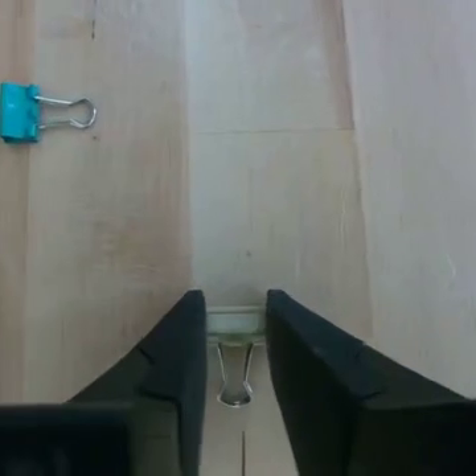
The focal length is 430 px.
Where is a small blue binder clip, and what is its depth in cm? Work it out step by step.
Position in the image: (23, 126)
Edge pixels: (0, 112), (96, 115)
Span in pixels = √((96 − 0)² + (115 − 112)²) = 96 px
Physical span ≈ 2.4 cm
Depth = focal length × physical span ÷ span in pixels = 430 × 2.4 ÷ 96 = 10.8 cm
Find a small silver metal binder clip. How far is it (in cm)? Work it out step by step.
Position in the image: (234, 323)
Edge pixels: (236, 307), (236, 407)
Span in pixels = 407 − 307 = 100 px
Physical span ≈ 2.4 cm
Depth = focal length × physical span ÷ span in pixels = 430 × 2.4 ÷ 100 = 10.3 cm
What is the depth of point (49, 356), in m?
0.106
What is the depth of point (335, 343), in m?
0.077
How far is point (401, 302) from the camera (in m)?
0.106
